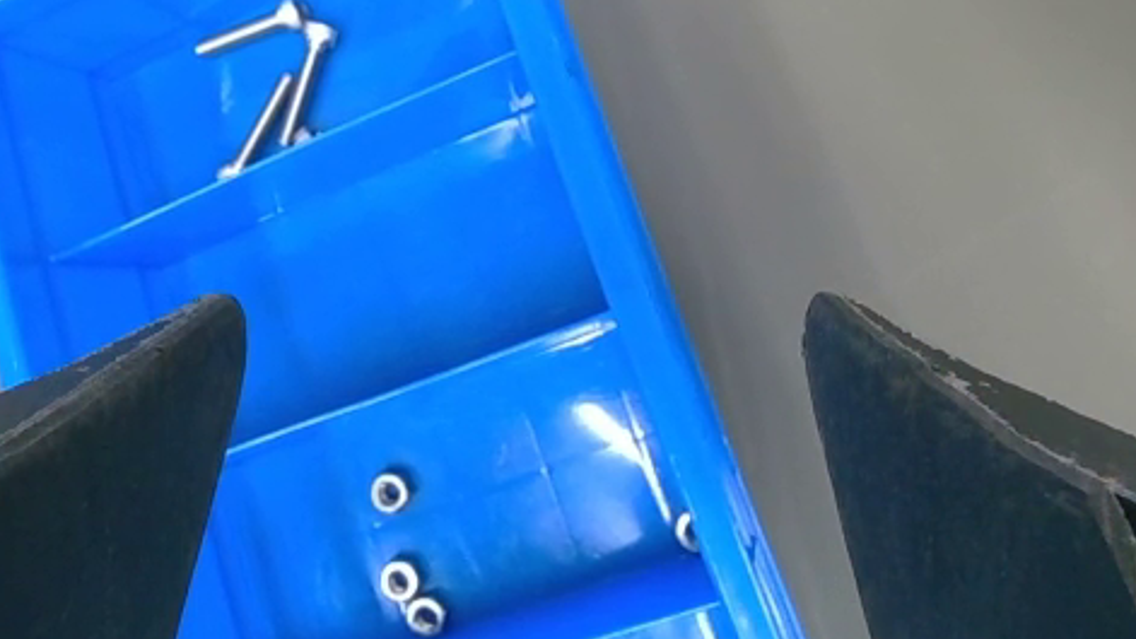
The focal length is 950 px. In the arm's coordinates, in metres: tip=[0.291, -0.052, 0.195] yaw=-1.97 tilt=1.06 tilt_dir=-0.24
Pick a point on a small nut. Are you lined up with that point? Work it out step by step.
Small nut: at (425, 613)
Where the gripper would land if lowered straight down: (630, 326)
Gap right in the picture ≈ -0.087 m
Gap up in the picture ≈ -0.097 m
Picture right, in the arm's axes = (cos(yaw), sin(yaw)) = (cos(-1.97), sin(-1.97)) = (-0.389, -0.921)
Picture up, in the arm's axes = (-sin(yaw), cos(yaw)) = (0.921, -0.389)
Move = gap right * picture right + gap up * picture up = -0.087 * (-0.389, -0.921) + (-0.097) * (0.921, -0.389) = (-0.055, 0.118) m
New position = tip + move = (0.291, -0.052) + (-0.055, 0.118) = (0.236, 0.066) m
Distance to move = sqrt((-0.055)^2 + 0.118^2) = 0.130 m
Lined up (within 0.02 m)? 0.130 >= 0.02, so no
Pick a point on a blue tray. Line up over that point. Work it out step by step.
Blue tray: at (440, 264)
Where the gripper would land if lowered straight down: (630, 326)
Gap right in the picture ≈ -0.083 m
Gap up in the picture ≈ 0.024 m
Picture right, in the arm's axes = (cos(yaw), sin(yaw)) = (cos(-1.97), sin(-1.97)) = (-0.389, -0.921)
Picture up, in the arm's axes = (-sin(yaw), cos(yaw)) = (0.921, -0.389)
Move = gap right * picture right + gap up * picture up = -0.083 * (-0.389, -0.921) + 0.024 * (0.921, -0.389) = (0.054, 0.067) m
New position = tip + move = (0.291, -0.052) + (0.054, 0.067) = (0.345, 0.015) m
Distance to move = sqrt(0.054^2 + 0.067^2) = 0.086 m
Lined up before the move (within 0.02 m)? 0.086 >= 0.02, so no
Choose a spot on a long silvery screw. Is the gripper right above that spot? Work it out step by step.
Long silvery screw: at (317, 32)
Where the gripper would land if lowered straight down: (630, 326)
Gap right in the picture ≈ -0.129 m
Gap up in the picture ≈ 0.111 m
Picture right, in the arm's axes = (cos(yaw), sin(yaw)) = (cos(-1.97), sin(-1.97)) = (-0.389, -0.921)
Picture up, in the arm's axes = (-sin(yaw), cos(yaw)) = (0.921, -0.389)
Move = gap right * picture right + gap up * picture up = -0.129 * (-0.389, -0.921) + 0.111 * (0.921, -0.389) = (0.152, 0.076) m
New position = tip + move = (0.291, -0.052) + (0.152, 0.076) = (0.443, 0.024) m
Distance to move = sqrt(0.152^2 + 0.076^2) = 0.170 m
Lined up (within 0.02 m)? 0.170 >= 0.02, so no
